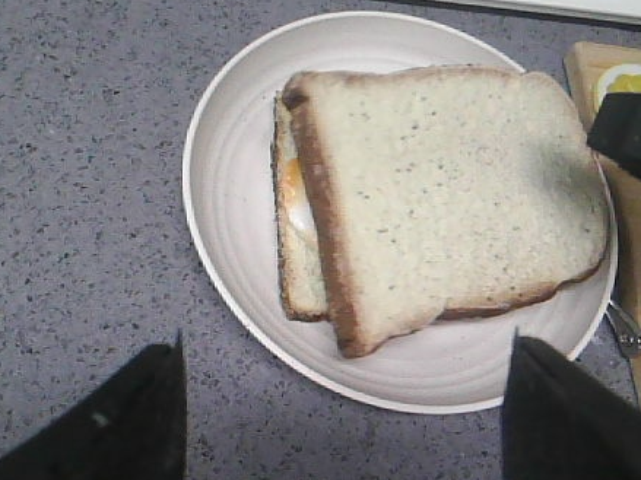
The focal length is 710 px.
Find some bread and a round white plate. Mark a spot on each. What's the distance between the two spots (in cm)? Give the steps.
Bread: pixel (453, 178), depth ~ 30.8 cm
Round white plate: pixel (447, 368), depth ~ 30.5 cm
Difference across the image ~ 8.1 cm
Depth difference = 30.8 - 30.5 = 0.3 cm
Total distance = sqrt(difference across the image**2 + depth difference**2) = sqrt(8.1**2 + 0.3**2) = 8.1 cm
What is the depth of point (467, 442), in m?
0.30
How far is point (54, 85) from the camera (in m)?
0.33
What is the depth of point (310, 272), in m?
0.30
